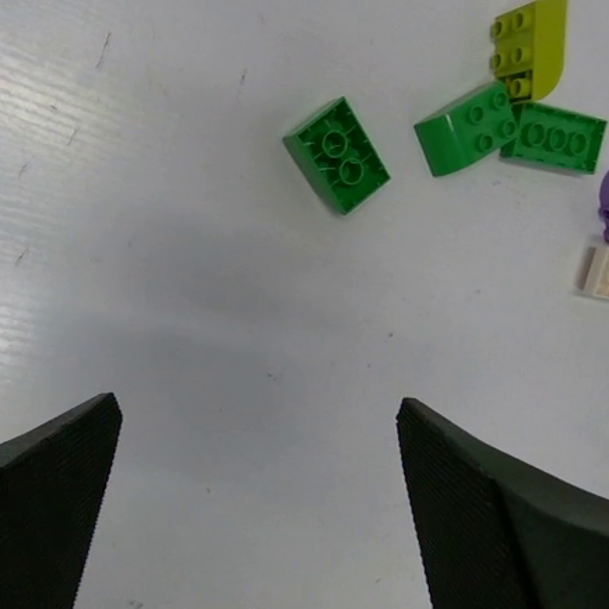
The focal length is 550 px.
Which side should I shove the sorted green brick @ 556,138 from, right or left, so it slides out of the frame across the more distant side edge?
right

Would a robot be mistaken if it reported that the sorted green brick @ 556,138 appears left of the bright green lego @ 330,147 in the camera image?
yes

